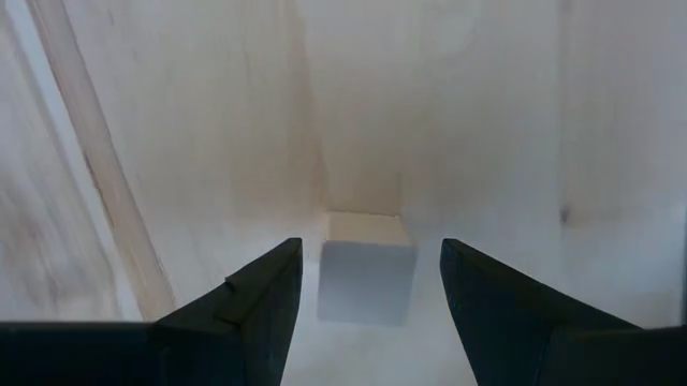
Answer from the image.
The tan block at (365, 280) is how far from the camera?
[1] 4.5 in
[2] 11.3 in
[3] 7.1 in
-> [1] 4.5 in
Find the true width of the tan block at (365, 280).
[1] 0.3 in
[2] 0.6 in
[3] 0.1 in
[4] 1.2 in
-> [4] 1.2 in
